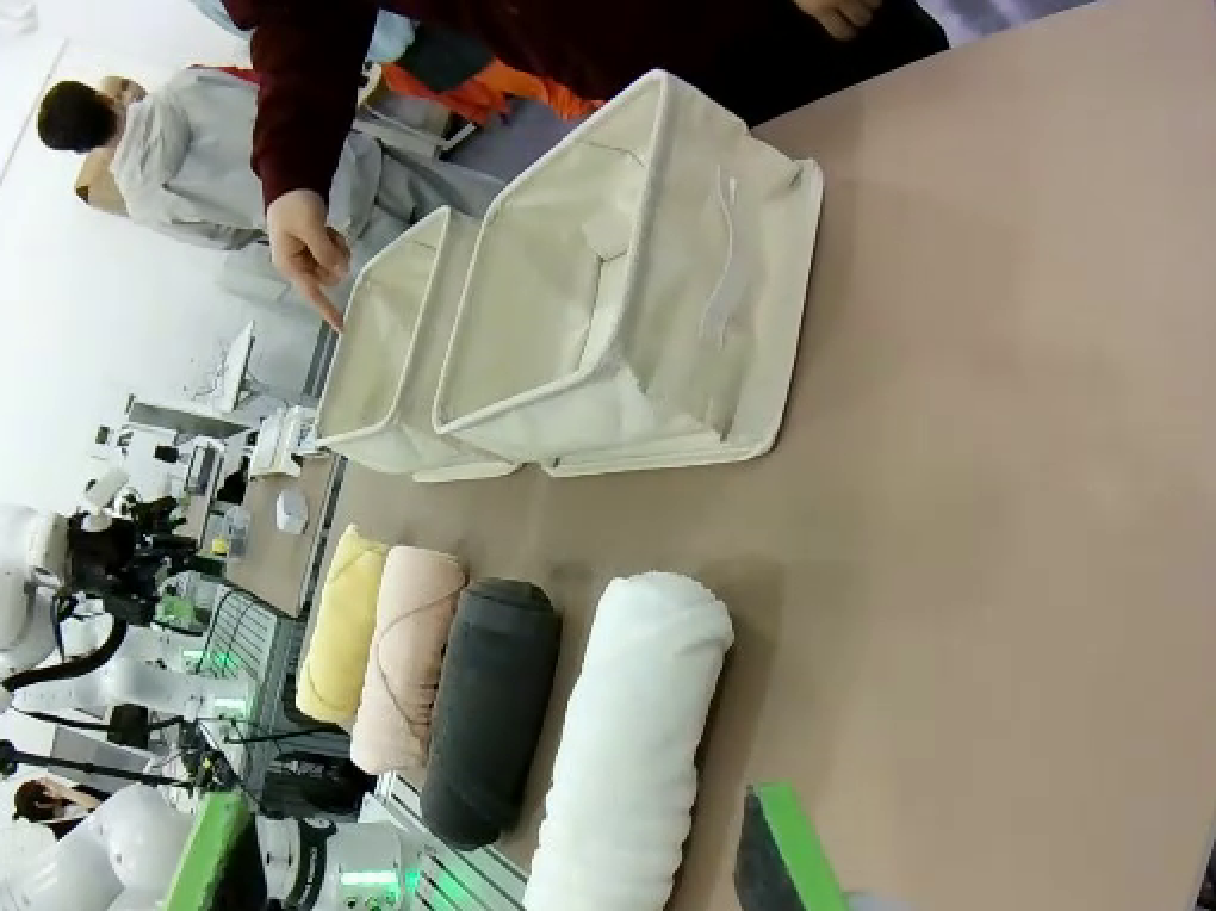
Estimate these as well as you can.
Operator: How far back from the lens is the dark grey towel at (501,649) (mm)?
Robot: 632 millimeters
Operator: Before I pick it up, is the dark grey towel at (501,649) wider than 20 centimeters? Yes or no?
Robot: no
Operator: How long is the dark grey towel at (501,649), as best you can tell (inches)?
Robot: 8.2 inches
